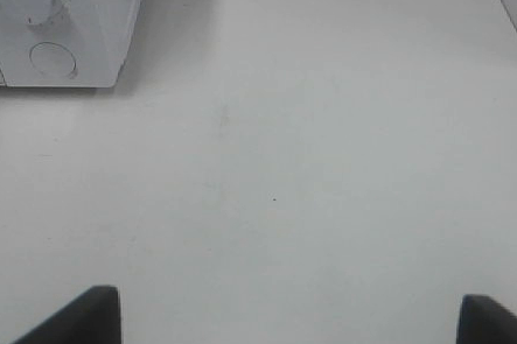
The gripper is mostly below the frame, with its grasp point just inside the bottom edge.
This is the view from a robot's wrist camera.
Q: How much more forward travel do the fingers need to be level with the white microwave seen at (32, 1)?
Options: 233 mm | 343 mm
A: 343 mm
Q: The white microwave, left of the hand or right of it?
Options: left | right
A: left
